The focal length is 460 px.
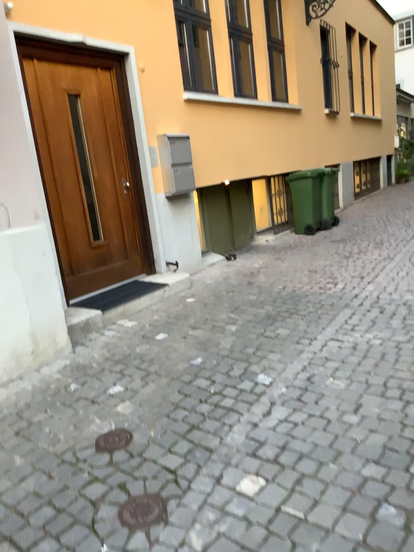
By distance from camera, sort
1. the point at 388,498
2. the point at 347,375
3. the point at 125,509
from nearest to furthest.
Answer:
the point at 388,498 → the point at 125,509 → the point at 347,375

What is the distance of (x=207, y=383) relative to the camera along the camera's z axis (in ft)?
9.24

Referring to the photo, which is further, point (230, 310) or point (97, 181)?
point (97, 181)

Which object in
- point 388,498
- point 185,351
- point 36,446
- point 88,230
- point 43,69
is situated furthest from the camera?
point 88,230

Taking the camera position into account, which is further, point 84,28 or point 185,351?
point 84,28

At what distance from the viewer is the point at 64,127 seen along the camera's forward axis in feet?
13.8

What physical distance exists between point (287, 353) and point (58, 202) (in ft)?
8.15

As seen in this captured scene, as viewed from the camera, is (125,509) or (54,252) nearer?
(125,509)

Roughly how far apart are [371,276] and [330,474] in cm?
315

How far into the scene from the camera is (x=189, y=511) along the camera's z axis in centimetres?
182

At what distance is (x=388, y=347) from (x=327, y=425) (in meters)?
1.02

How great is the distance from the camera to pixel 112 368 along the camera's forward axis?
3084 mm

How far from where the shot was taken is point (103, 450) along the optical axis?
223 cm

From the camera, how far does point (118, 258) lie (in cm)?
484

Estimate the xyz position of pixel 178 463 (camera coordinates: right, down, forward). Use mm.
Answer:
(-125, 891, 2102)

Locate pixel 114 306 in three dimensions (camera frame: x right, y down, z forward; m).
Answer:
(-0.85, 0.33, 4.22)

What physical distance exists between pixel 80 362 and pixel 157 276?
1.88 m

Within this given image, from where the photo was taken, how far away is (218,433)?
231cm

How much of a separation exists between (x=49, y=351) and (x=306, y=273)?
111 inches

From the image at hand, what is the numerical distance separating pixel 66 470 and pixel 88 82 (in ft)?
11.9

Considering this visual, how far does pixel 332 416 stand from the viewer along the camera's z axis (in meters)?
2.33

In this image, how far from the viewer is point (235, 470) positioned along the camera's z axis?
2020 millimetres

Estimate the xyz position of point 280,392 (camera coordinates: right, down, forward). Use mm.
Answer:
(429, 707, 2637)
